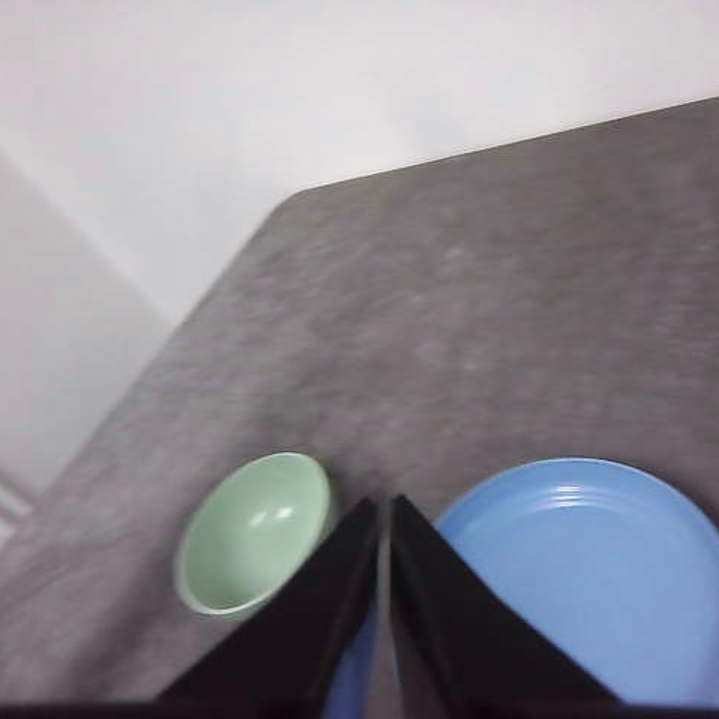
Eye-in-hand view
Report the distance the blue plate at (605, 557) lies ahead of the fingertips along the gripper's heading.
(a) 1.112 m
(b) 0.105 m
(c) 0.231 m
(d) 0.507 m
c

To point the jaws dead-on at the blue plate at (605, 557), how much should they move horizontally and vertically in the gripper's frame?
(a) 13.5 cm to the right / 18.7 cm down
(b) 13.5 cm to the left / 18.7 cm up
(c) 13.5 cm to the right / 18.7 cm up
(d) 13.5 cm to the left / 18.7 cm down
a

